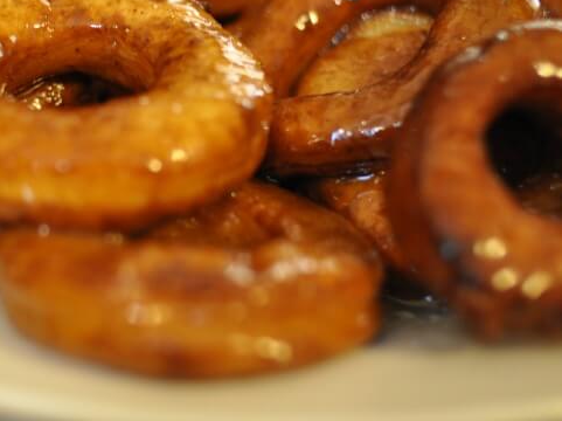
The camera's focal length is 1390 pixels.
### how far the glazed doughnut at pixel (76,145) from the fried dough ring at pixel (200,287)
42 millimeters

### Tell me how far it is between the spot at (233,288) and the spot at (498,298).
54 millimeters

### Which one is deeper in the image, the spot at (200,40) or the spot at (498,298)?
The spot at (200,40)

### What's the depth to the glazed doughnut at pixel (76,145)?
296 millimeters

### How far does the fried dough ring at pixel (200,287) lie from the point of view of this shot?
281 millimeters

